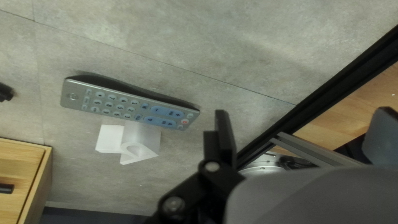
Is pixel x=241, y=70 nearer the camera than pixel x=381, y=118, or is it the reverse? Pixel x=381, y=118.
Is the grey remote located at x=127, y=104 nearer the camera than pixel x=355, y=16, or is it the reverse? Pixel x=355, y=16.
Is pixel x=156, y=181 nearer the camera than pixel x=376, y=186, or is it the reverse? Pixel x=376, y=186.
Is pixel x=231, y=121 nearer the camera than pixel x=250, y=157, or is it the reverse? Pixel x=231, y=121.
